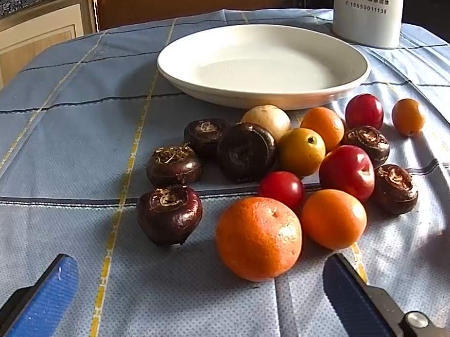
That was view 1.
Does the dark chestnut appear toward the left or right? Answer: right
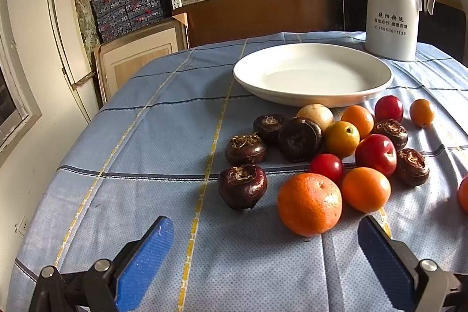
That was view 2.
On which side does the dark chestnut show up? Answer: right
